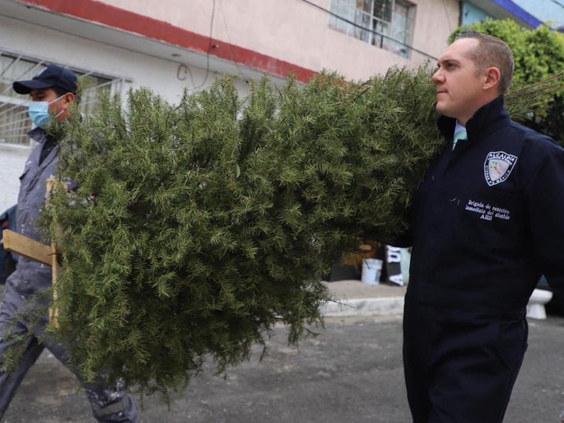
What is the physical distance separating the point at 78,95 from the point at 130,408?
143cm

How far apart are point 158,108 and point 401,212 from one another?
946 mm

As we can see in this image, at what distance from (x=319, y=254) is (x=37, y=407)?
2.63 m

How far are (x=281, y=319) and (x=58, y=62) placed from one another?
6173 millimetres

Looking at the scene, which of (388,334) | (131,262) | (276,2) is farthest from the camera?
(276,2)

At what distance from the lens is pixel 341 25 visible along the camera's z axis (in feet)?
35.1

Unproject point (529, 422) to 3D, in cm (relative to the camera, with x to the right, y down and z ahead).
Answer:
(169, 144, 403)

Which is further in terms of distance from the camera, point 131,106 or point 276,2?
point 276,2

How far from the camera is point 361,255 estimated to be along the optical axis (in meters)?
2.35

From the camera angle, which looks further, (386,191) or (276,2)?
(276,2)

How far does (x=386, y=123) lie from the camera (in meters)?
2.11

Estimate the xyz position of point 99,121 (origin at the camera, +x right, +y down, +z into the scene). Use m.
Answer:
(-0.64, -0.32, 2.16)

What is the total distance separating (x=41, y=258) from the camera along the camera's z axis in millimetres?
2480

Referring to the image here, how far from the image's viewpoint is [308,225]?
6.54 ft

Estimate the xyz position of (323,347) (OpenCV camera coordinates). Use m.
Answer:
(0.40, 1.33, 5.87)

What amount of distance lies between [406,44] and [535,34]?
2541 millimetres

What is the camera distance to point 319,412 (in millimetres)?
3990

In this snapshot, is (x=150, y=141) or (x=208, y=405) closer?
(x=150, y=141)

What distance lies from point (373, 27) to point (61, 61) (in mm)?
6009

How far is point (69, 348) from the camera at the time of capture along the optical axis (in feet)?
7.33

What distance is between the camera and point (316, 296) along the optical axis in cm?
229

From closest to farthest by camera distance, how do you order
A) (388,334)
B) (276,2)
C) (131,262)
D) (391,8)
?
(131,262)
(388,334)
(276,2)
(391,8)

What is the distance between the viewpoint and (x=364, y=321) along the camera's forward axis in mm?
7595
